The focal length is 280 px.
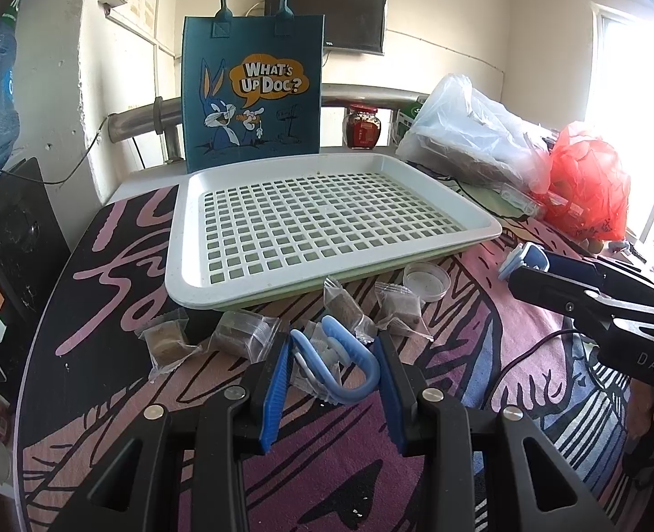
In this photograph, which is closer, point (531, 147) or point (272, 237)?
point (272, 237)

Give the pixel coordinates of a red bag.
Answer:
[587, 183]

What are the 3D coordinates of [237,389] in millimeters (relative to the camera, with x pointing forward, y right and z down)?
(79, -28, 39)

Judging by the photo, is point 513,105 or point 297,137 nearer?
point 297,137

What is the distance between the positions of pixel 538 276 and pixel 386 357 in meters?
0.094

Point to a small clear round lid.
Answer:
(426, 278)

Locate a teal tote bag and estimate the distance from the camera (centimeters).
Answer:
(251, 84), 40.3 centimeters

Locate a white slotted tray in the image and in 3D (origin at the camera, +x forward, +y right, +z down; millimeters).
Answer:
(185, 255), at (190, -107, -8)

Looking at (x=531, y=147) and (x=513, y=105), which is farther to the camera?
(x=513, y=105)

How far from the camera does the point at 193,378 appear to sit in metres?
0.148

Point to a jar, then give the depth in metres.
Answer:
(362, 127), 0.553 metres

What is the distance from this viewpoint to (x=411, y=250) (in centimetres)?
19.9

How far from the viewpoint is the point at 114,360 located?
14.5 cm

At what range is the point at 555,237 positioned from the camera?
1.023 feet

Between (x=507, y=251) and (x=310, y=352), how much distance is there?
282mm

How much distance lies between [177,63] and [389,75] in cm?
131.9

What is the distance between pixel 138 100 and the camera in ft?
1.779

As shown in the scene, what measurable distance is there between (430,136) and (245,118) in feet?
1.153

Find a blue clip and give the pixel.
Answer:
[347,364]

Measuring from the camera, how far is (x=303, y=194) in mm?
332

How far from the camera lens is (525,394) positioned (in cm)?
13.9

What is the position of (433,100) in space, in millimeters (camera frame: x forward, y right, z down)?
(442, 206, -322)

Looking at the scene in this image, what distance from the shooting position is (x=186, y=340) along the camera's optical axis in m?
0.158
